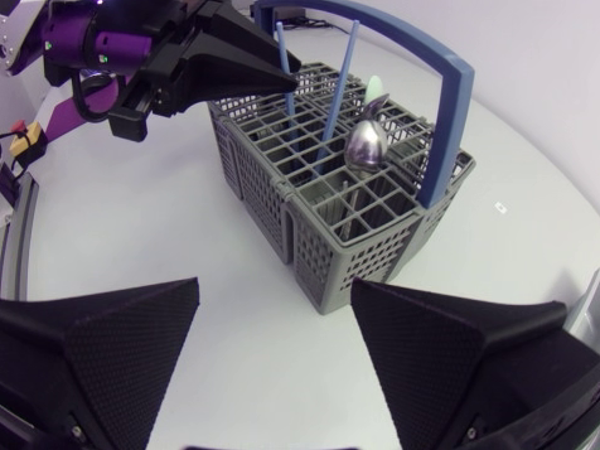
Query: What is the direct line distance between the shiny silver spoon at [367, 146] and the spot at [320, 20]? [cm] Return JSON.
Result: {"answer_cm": 89.6}
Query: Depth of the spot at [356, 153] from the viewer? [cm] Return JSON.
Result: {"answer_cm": 17.4}
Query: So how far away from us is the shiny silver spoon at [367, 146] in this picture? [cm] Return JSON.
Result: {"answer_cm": 17.1}
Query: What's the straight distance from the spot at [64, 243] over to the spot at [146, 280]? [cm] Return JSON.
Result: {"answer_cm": 15.3}
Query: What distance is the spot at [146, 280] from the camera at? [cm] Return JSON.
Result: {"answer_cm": 26.1}
